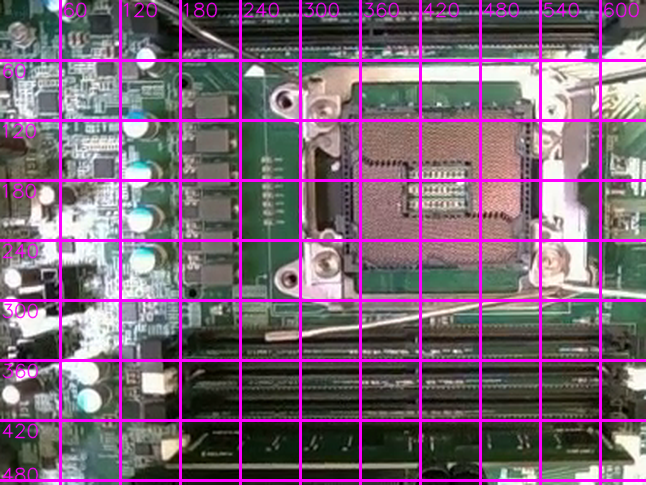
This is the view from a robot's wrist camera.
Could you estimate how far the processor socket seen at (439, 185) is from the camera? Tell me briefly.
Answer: Roughly 202 mm.
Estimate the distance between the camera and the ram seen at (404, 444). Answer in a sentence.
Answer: That's 192 mm.
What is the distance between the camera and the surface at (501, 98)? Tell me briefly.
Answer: Close to 199 mm.
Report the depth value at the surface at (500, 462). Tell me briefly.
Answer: Maybe 179 mm.
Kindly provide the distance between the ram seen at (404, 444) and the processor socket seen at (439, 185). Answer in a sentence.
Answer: I get 81 mm.
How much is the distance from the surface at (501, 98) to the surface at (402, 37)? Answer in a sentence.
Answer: I get 35 mm.
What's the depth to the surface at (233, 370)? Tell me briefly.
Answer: Depth: 212 mm.
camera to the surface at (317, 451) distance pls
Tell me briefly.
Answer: 191 mm, roughly.
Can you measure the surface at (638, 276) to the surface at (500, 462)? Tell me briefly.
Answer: Approximately 75 mm.
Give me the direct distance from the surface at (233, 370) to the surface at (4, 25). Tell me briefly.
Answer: ~130 mm
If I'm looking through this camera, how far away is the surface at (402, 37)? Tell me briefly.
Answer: Looks like 200 mm.
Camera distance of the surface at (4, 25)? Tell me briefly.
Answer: Roughly 221 mm.
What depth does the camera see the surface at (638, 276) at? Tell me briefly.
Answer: Somewhere near 196 mm.
